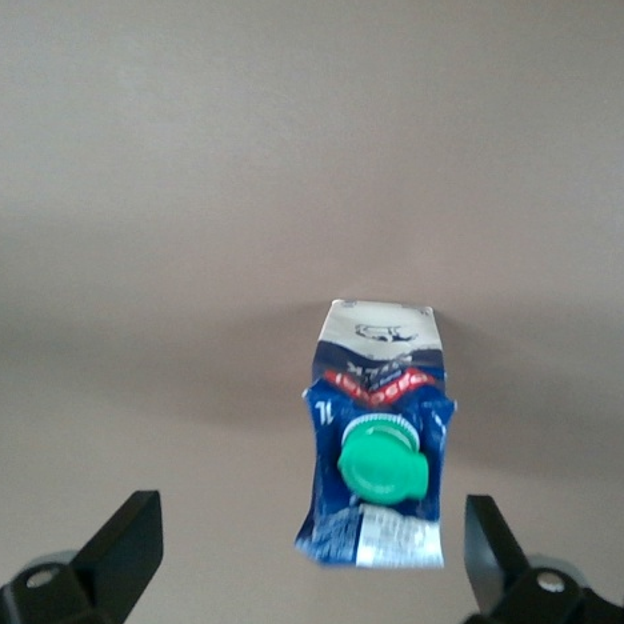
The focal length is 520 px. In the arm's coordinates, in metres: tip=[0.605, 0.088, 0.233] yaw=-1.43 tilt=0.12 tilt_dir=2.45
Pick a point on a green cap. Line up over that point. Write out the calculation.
Green cap: at (383, 467)
Where the gripper would land: (336, 440)
Error right in the picture ≈ 0.019 m
Error up in the picture ≈ -0.006 m
Picture right, in the arm's axes = (cos(yaw), sin(yaw)) = (cos(-1.43), sin(-1.43)) = (0.140, -0.990)
Picture up, in the arm's axes = (-sin(yaw), cos(yaw)) = (0.990, 0.140)
Move = error right × picture right + error up × picture up = 0.019 × (0.140, -0.990) + (-0.006) × (0.990, 0.140) = (-0.003, -0.020) m
Goal = tip + move = (0.605, 0.088) + (-0.003, -0.020) = (0.602, 0.068) m
Distance to move = √((-0.003)² + (-0.020)²) = 0.02022 m
Already lined up (within 0.02 m)? 0.02022 ≥ 0.02, so no
